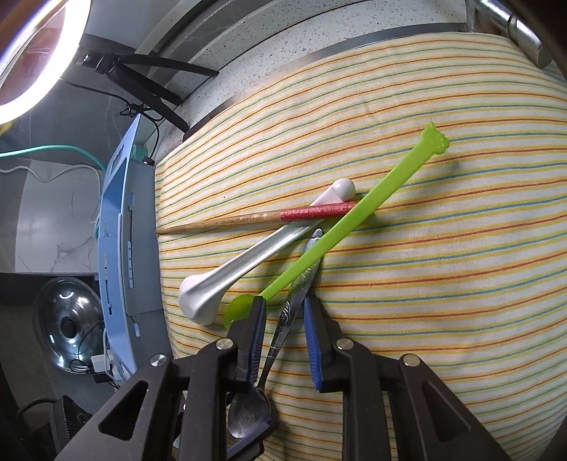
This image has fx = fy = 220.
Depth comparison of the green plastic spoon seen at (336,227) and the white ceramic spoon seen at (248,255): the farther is the white ceramic spoon.
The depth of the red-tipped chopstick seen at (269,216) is 123 mm.
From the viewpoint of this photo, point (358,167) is 103 mm away.
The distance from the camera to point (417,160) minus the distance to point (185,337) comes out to -107 mm.
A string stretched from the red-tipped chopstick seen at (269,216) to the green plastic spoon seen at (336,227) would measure 43 mm.
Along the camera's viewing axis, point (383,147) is 96 mm out.
